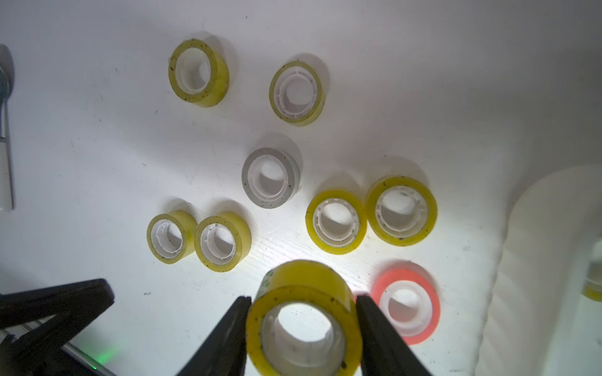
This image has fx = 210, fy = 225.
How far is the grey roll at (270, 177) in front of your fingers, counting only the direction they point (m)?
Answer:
Approx. 0.106 meters.
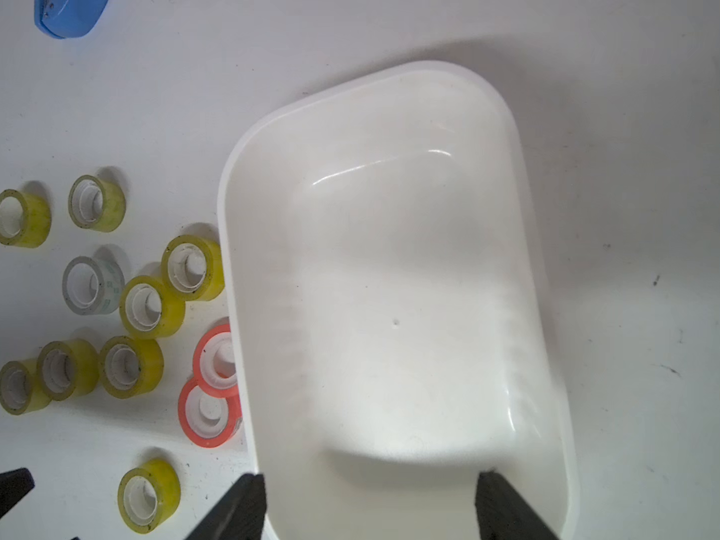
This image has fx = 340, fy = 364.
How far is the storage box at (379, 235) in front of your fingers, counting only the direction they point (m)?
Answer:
Approx. 0.168 meters.
